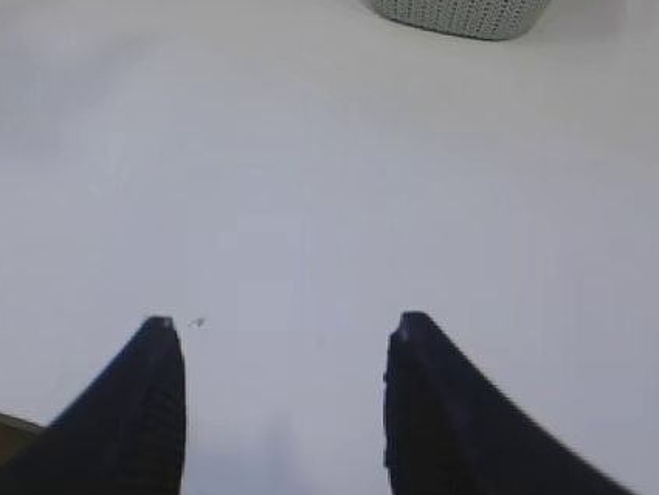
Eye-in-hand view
<question>In this image, which is closer: the spot at (531, 411) or the spot at (607, 216)?
A: the spot at (531, 411) B: the spot at (607, 216)</question>
<answer>A</answer>
<question>I'd like the distance from the camera to the spot at (479, 345).
A: 16.2 in B: 25.2 in</question>
<answer>A</answer>
<question>How far does the spot at (354, 261) lie from the point of view of this shot?
A: 17.1 in B: 36.8 in C: 7.9 in D: 3.7 in</question>
<answer>A</answer>
<question>Distance of the spot at (430, 157) from the lens?
A: 11.2 in B: 18.9 in</question>
<answer>B</answer>
<question>Is the spot at (160, 14) or is the spot at (599, 270) the farther one from the camera?
A: the spot at (599, 270) B: the spot at (160, 14)</question>
<answer>B</answer>
<question>Please compute the straight-line distance between the spot at (479, 345) and the spot at (531, 411).
A: 1.6 in B: 0.5 in C: 0.9 in D: 2.9 in</question>
<answer>A</answer>
